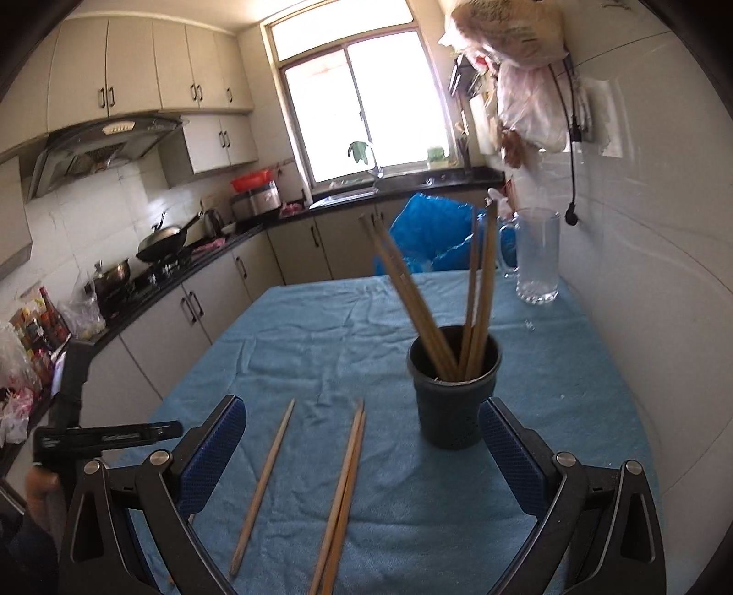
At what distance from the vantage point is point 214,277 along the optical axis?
126.1 centimetres

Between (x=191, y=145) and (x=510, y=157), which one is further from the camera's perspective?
(x=191, y=145)

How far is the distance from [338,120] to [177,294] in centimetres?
168.7

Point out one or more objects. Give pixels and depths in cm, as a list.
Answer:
- tippable dark cup (453,389): 19.7 cm

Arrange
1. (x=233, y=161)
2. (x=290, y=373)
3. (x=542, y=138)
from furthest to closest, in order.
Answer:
1. (x=233, y=161)
2. (x=542, y=138)
3. (x=290, y=373)

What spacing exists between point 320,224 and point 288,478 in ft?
4.943

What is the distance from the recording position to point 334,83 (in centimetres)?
156.9

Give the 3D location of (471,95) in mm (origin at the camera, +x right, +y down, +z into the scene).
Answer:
(662, -1331, 1200)

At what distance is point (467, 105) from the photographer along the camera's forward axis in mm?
1275

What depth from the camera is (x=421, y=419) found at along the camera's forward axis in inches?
10.31

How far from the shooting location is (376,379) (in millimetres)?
362

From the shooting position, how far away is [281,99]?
5.344 ft

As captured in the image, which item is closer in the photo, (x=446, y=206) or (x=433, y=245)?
(x=446, y=206)

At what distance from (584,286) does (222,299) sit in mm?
1485

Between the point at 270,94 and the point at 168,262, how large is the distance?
60.56 inches

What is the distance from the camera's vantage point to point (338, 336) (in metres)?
0.469

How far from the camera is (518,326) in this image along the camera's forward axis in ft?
1.237

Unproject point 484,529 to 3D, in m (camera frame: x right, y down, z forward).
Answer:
(0.102, 0.176, 0.167)
